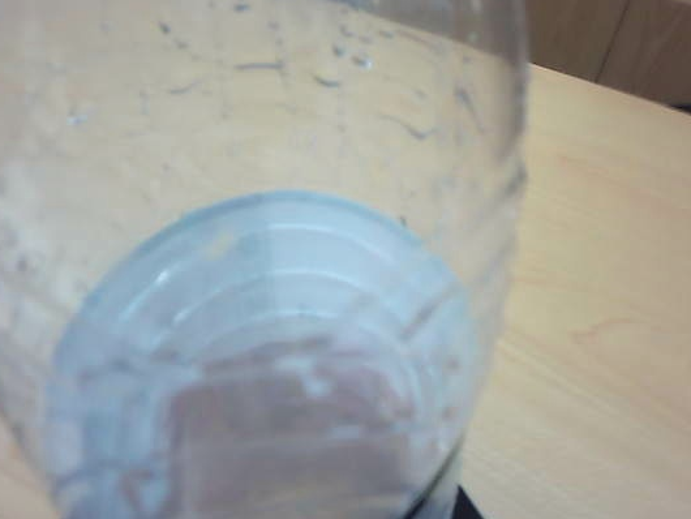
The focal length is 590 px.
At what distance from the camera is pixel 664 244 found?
1.288ft

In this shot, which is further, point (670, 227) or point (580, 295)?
point (670, 227)

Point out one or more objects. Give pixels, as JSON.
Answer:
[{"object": "bottle", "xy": [247, 253]}]

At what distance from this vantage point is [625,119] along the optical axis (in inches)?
22.89

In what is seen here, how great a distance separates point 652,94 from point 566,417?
44.03 inches

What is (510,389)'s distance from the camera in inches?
10.34

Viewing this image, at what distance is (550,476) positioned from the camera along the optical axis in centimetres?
23.0

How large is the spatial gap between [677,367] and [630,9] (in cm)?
105.9

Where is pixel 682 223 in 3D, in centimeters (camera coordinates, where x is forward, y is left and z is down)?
(42.2, -23.9, -2.6)

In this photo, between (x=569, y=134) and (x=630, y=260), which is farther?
(x=569, y=134)

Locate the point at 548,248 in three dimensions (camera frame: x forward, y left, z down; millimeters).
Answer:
(362, -124, -7)

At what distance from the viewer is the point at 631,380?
282 mm

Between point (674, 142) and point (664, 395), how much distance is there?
359 millimetres

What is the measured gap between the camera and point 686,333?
320 mm

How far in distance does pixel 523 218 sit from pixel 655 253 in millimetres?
85

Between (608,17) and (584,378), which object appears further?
(608,17)

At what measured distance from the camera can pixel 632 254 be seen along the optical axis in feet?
1.226

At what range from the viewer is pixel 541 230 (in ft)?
1.240
